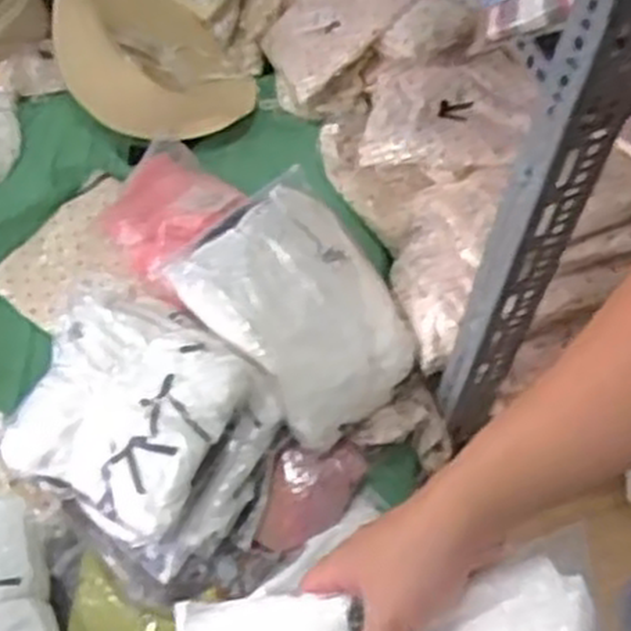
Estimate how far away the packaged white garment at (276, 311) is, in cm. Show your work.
Opposite edges: (229, 217), (383, 405)
Actual span ≈ 32.5 cm
Span in pixels = √((383 - 229)² + (405 - 217)²) = 243 px
Focal length ≈ 940 px
Depth = focal length × actual span / span in pixels = 940 × 32.5 / 243 = 125.7 cm
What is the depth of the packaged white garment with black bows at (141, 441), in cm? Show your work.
Opposite edges: (52, 351), (247, 500)
Actual span ≈ 31.5 cm
Span in pixels = √((247 - 52)² + (500 - 351)²) = 245 px
Depth = focal length × actual span / span in pixels = 940 × 31.5 / 245 = 120.9 cm
